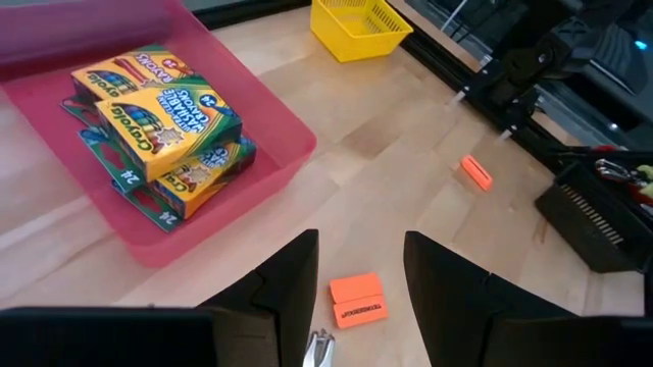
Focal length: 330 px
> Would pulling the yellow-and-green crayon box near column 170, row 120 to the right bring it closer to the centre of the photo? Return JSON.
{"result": "yes"}
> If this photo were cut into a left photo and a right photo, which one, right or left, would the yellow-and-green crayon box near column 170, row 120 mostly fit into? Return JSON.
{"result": "left"}
